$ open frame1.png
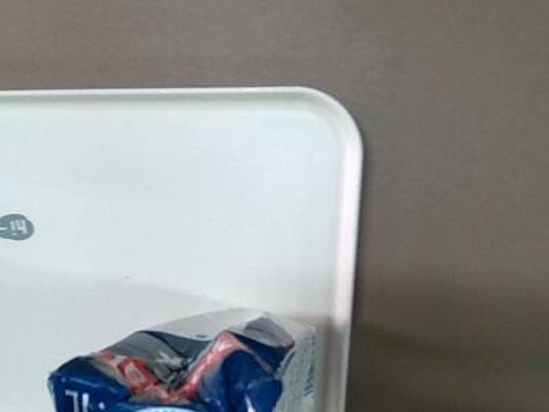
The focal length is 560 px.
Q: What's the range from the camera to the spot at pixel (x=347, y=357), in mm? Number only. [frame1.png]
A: 297
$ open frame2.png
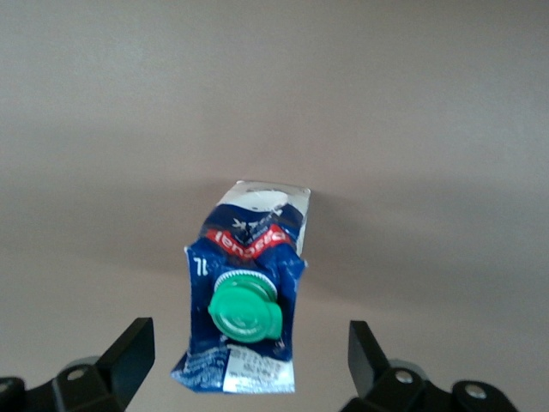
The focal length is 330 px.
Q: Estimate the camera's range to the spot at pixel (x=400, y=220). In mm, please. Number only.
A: 333
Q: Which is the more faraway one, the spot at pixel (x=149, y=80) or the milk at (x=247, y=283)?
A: spot at pixel (x=149, y=80)
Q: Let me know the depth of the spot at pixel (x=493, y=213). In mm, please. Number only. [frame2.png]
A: 324
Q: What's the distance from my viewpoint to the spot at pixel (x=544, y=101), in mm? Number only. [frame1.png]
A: 284
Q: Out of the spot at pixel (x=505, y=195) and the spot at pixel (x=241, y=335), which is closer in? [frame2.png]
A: spot at pixel (x=241, y=335)
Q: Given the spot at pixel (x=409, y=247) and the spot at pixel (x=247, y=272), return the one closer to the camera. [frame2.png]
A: spot at pixel (x=247, y=272)
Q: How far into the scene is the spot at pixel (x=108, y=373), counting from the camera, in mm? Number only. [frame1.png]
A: 118
